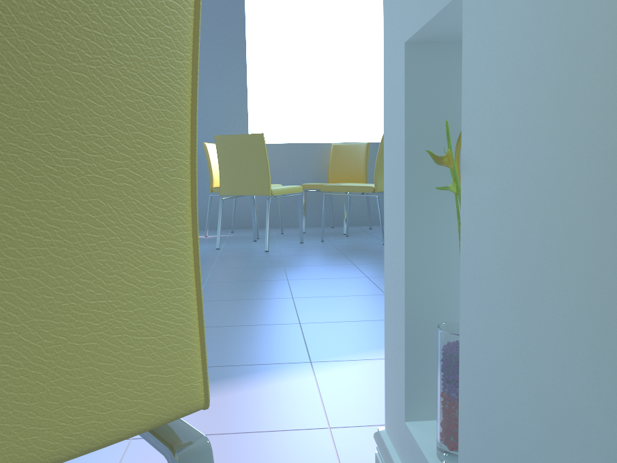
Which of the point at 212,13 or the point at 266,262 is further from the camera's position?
the point at 212,13

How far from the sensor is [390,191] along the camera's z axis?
0.85 metres

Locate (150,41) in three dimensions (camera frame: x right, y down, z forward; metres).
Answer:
(-0.07, -0.09, 0.29)

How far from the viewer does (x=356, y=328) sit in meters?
1.79

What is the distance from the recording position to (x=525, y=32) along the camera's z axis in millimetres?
418

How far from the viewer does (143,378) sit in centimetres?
30

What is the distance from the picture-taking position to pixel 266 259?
3.28m

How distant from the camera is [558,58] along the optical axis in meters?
0.37

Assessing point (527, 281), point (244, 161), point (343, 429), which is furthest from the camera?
point (244, 161)

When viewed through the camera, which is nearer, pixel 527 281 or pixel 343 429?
pixel 527 281

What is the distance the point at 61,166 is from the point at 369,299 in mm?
1978

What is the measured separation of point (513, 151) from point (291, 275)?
234 cm

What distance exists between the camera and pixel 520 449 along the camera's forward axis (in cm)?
44

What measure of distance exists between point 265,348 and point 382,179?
95.3 inches

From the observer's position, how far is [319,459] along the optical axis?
973 millimetres

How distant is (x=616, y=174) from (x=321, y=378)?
1.11m

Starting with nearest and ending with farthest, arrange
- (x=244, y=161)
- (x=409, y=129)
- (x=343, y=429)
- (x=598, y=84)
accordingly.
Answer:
(x=598, y=84) → (x=409, y=129) → (x=343, y=429) → (x=244, y=161)

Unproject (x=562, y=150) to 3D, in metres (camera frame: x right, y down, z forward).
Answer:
(0.16, -0.05, 0.37)

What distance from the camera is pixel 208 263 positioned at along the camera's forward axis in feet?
10.4

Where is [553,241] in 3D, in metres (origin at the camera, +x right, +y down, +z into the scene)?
(0.16, 0.01, 0.38)

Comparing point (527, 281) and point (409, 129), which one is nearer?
point (527, 281)

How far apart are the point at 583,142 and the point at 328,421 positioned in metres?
0.88

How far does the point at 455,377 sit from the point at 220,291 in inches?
71.5
